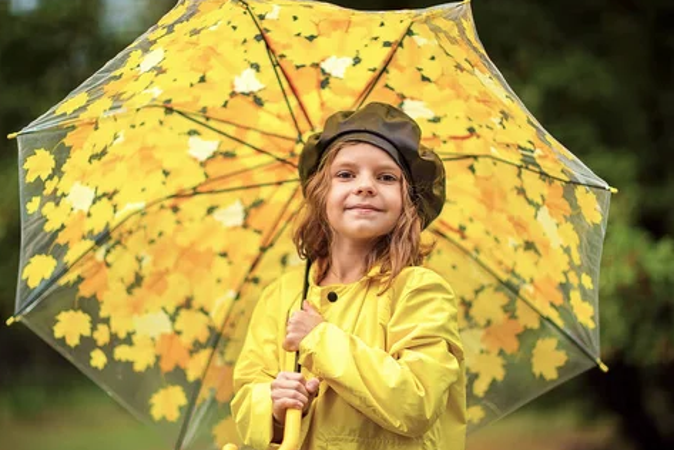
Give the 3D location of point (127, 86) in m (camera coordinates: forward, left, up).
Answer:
(2.80, 0.52, 0.35)

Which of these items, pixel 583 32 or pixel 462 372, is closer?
pixel 462 372

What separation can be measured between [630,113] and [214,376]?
4012 millimetres

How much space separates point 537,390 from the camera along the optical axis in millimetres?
3279

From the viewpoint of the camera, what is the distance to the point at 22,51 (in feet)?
20.0

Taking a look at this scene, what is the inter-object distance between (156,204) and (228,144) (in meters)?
0.27

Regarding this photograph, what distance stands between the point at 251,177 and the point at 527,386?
102 centimetres

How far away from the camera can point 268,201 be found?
3.31 metres

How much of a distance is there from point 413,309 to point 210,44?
0.92m

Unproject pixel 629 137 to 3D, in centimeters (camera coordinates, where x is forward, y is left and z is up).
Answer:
(669, -175, 52)

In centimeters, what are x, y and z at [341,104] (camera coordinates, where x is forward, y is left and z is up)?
(307, -1, 33)

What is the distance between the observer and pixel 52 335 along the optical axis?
3.10 m

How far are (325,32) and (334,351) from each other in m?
1.00

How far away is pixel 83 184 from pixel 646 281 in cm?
319

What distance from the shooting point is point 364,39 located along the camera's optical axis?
293cm

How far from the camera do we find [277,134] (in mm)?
3151

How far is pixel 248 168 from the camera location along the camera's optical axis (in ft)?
10.7

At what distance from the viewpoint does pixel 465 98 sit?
292 cm

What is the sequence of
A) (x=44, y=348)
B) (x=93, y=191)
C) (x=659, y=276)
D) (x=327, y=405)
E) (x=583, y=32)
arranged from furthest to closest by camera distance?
(x=44, y=348) > (x=583, y=32) > (x=659, y=276) > (x=93, y=191) > (x=327, y=405)

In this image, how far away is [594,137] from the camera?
19.9 feet

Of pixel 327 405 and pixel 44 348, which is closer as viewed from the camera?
pixel 327 405

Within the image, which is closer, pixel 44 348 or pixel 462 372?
pixel 462 372

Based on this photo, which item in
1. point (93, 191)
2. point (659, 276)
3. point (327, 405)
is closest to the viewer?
point (327, 405)
